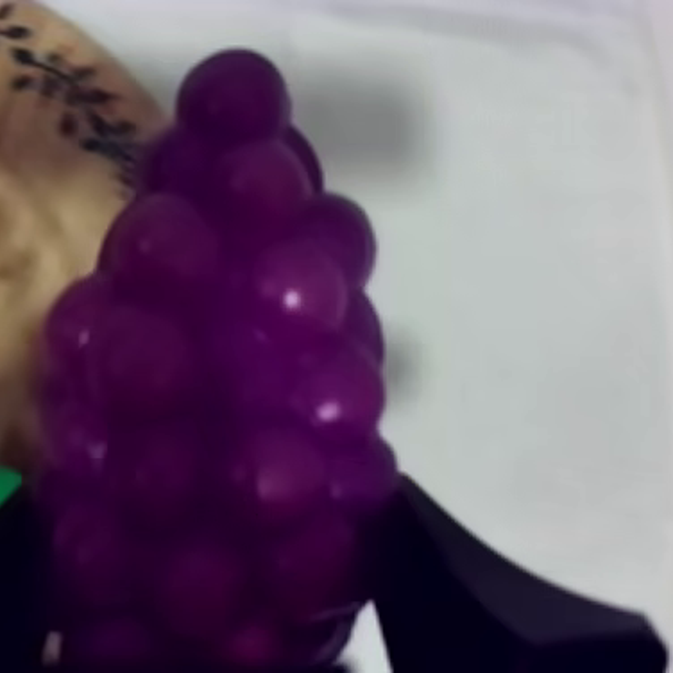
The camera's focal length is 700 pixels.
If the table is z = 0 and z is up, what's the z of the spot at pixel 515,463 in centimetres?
Approximately 0.0 centimeters
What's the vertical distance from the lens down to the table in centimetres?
Approximately 23.7 centimeters
